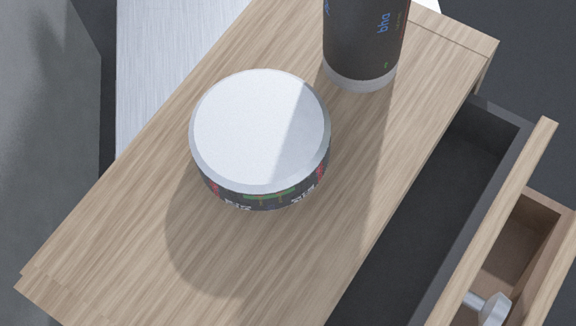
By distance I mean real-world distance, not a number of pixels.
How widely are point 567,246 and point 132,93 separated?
669 millimetres

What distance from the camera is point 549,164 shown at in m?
1.681

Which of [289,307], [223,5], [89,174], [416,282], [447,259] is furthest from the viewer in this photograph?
[89,174]

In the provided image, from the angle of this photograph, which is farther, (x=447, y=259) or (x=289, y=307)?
(x=447, y=259)

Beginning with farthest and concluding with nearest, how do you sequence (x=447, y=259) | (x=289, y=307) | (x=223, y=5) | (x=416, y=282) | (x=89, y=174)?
1. (x=89, y=174)
2. (x=223, y=5)
3. (x=416, y=282)
4. (x=447, y=259)
5. (x=289, y=307)

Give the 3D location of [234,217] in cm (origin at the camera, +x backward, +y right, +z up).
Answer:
(-37.1, -3.2, -3.3)

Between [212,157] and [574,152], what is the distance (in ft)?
5.192

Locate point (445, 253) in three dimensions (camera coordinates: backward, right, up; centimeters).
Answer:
(-43.7, 11.3, -6.5)

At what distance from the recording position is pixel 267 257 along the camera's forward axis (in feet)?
1.180

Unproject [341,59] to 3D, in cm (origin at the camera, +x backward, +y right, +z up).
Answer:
(-37.9, 3.3, 6.4)

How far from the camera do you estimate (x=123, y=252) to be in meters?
0.365

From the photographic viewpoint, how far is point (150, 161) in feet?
1.281

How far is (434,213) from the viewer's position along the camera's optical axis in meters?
0.450

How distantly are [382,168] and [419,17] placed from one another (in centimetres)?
12.1

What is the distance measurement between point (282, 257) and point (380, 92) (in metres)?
0.130

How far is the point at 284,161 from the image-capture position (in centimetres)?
34.7

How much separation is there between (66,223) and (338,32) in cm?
20.2

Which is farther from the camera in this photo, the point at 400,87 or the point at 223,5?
the point at 223,5

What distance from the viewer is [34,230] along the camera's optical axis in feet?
4.104

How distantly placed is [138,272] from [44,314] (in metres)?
1.008

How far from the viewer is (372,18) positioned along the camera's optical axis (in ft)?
1.104

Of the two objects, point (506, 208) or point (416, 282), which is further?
point (416, 282)

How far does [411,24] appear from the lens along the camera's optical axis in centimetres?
42.8
